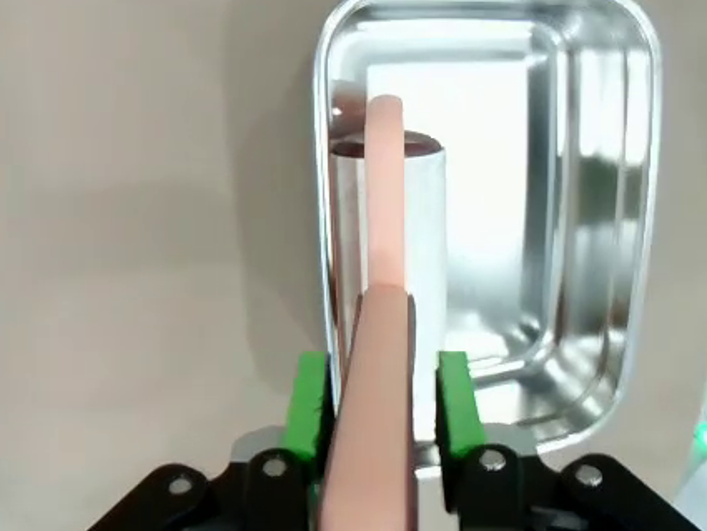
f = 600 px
(1) how far between point (0, 190) and the pink handle near (381, 368)
Solution: I'd say 182 mm.
(2) distance camera the pink handle near (381, 368)
Solution: 131 mm from the camera.
(3) need distance point (223, 148) to point (100, 248)
Solution: roughly 66 mm
(4) Who is nearer to the camera, point (463, 456) or point (0, 190)?
Solution: Closer: point (463, 456)
(5) how far away is point (326, 89) from the camera in this shot
Solution: I'd say 177 mm.
(6) How far is point (463, 456) away from point (368, 350)?
Solution: Roughly 38 mm.
